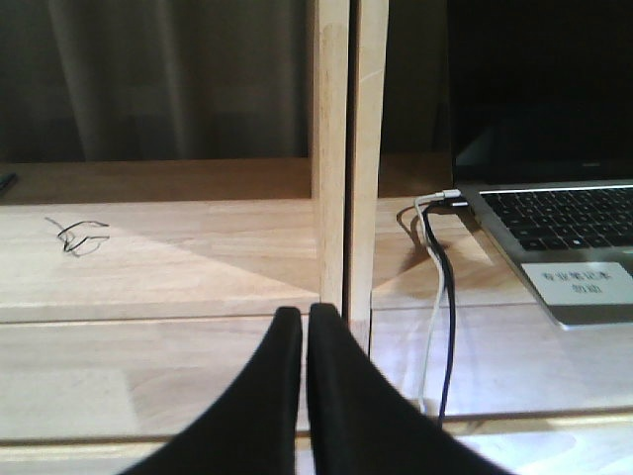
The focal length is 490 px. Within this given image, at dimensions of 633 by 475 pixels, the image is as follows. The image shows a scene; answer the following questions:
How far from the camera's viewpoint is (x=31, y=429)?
1.468 feet

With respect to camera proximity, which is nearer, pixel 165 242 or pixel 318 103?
pixel 318 103

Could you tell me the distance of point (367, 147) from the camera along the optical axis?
335 mm

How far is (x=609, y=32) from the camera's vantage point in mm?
531

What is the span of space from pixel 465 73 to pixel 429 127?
0.169 meters

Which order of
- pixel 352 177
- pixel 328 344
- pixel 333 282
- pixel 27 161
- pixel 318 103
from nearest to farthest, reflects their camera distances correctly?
pixel 328 344, pixel 318 103, pixel 352 177, pixel 333 282, pixel 27 161

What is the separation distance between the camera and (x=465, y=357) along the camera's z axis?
0.422 metres

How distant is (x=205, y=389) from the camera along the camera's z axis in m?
0.430

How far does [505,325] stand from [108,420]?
0.357 meters

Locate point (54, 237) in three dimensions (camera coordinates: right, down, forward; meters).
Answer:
(-0.240, 0.020, 0.470)

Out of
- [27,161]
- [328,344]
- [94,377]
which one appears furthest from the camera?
[27,161]

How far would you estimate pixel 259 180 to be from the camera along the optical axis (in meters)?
0.588

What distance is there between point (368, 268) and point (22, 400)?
1.055ft

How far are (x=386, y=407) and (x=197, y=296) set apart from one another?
1.085ft

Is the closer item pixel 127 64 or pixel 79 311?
pixel 79 311

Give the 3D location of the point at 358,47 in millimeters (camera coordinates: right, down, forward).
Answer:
(33, -106, 306)

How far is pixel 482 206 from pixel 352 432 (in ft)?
1.511

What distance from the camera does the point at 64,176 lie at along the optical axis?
60.5 cm

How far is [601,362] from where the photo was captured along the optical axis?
431 millimetres

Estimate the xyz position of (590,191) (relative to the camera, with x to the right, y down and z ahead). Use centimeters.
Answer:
(29.7, -2.7, 51.6)

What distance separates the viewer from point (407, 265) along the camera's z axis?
0.426 metres

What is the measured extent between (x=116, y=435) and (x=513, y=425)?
14.53 inches

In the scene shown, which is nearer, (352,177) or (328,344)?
(328,344)
